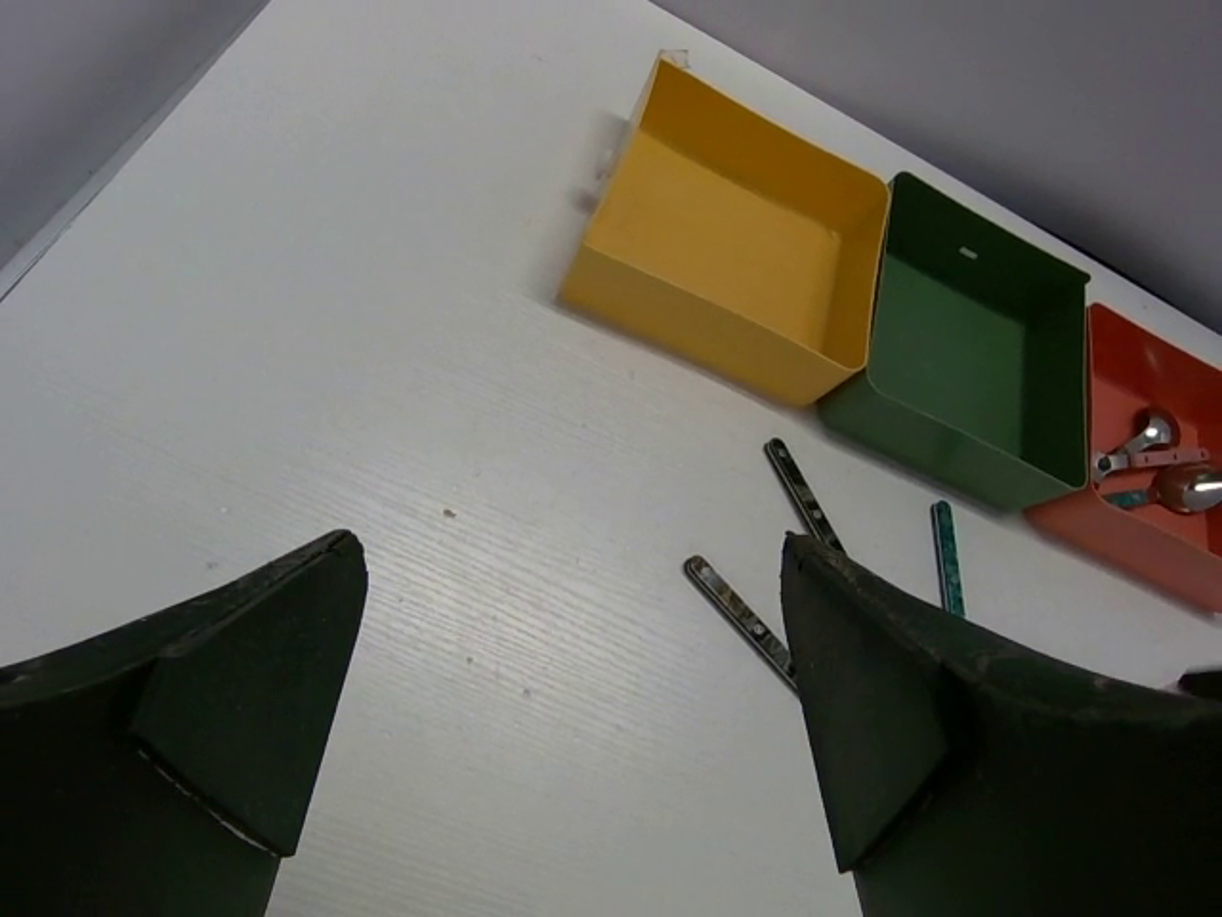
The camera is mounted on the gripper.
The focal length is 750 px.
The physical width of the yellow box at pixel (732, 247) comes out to 20 centimetres.
